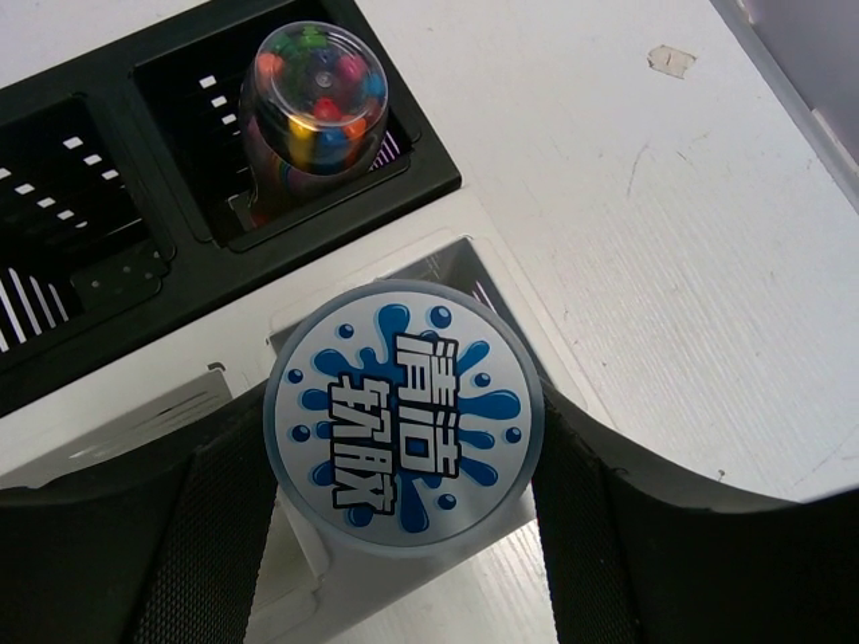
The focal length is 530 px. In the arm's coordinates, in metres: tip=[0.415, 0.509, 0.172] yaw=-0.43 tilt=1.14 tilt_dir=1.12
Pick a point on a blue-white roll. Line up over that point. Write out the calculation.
Blue-white roll: pixel (403, 416)
Where the gripper would land: (407, 388)
Offset right in the picture ≈ -0.001 m
Offset up in the picture ≈ -0.012 m
Picture right, in the arm's axes = (cos(yaw), sin(yaw)) = (cos(-0.43), sin(-0.43)) = (0.909, -0.417)
Picture up, in the arm's axes = (-sin(yaw), cos(yaw)) = (0.417, 0.909)
Move = offset right × picture right + offset up × picture up = -0.001 × (0.909, -0.417) + (-0.012) × (0.417, 0.909) = (-0.006, -0.010) m
Goal = tip + move = (0.415, 0.509) + (-0.006, -0.010) = (0.409, 0.499) m
Length of the move = √((-0.006)² + (-0.010)²) = 0.012 m
Lined up to begin with (within 0.02 m)? 0.012 < 0.02, so yes
